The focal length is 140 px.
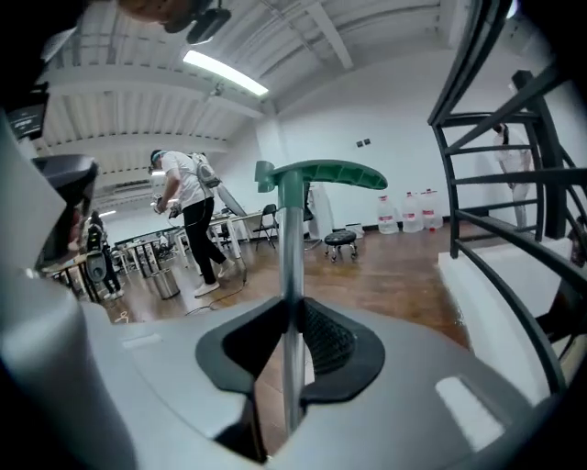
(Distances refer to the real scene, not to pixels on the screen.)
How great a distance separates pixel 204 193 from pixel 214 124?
2.579m

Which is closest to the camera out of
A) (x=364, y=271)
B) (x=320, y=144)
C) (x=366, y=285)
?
(x=366, y=285)

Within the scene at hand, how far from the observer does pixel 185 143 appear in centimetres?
235.8

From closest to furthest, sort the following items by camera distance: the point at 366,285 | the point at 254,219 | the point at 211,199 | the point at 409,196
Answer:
the point at 366,285 < the point at 211,199 < the point at 409,196 < the point at 254,219

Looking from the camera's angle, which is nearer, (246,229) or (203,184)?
(203,184)

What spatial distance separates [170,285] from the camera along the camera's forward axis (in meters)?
1.148

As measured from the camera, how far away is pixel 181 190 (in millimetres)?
1034

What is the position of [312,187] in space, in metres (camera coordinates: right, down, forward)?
(0.308, -0.671, 2.074)

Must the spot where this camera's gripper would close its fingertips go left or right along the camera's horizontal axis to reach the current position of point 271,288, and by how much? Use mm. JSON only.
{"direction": "left", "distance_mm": 168}

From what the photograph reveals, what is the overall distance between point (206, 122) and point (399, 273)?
3.964m

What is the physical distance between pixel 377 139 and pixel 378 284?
1.954 meters

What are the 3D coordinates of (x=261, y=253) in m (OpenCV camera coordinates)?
(-0.508, 0.379, 2.257)

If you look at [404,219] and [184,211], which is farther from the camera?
[404,219]

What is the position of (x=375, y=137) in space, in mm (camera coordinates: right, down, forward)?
(1196, -1350, 1591)

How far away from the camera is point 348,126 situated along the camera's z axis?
1744 mm

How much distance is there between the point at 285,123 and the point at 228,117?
1.328 m

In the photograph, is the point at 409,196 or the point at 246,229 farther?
the point at 246,229

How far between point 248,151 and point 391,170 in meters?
2.954

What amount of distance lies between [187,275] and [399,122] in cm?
382.0

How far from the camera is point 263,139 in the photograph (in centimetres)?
241.8

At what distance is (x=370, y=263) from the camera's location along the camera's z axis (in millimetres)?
1069

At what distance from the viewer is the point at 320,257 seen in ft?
4.992

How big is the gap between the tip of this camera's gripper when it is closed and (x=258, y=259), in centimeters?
197.7

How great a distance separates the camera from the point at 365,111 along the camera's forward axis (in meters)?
1.522

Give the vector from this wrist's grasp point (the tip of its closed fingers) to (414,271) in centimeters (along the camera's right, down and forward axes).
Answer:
(85.1, 22.6, 65.2)

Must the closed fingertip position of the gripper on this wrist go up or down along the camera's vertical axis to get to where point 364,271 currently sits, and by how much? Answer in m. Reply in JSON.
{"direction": "down", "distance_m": 0.261}

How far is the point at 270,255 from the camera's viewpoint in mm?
2052
